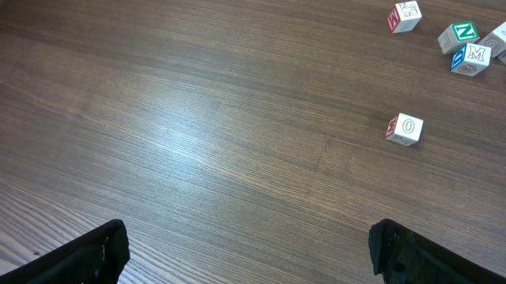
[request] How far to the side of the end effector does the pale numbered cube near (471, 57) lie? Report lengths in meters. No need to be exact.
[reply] It's 0.30 m right.
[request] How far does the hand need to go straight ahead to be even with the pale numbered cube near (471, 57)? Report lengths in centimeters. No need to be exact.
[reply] The pale numbered cube near (471, 57) is 30 cm ahead.
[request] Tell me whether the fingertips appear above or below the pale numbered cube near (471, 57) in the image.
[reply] The fingertips appear below the pale numbered cube near (471, 57) in the image.
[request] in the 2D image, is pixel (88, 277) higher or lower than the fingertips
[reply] Pixel (88, 277) is lower in the 2D image.
